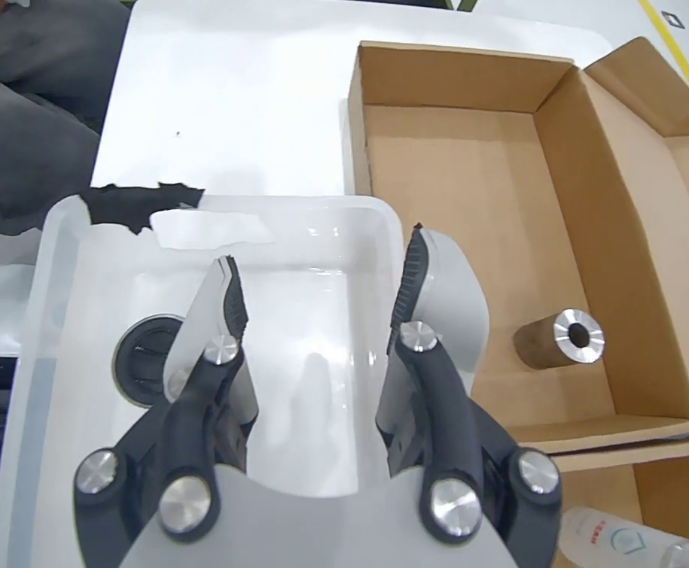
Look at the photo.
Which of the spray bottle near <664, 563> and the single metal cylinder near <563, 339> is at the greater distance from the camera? the single metal cylinder
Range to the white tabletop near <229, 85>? 34.1 cm
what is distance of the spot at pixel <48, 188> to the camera 40.4 cm
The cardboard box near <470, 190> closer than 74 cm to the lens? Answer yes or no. yes
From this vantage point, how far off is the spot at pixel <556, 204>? 34.6 cm
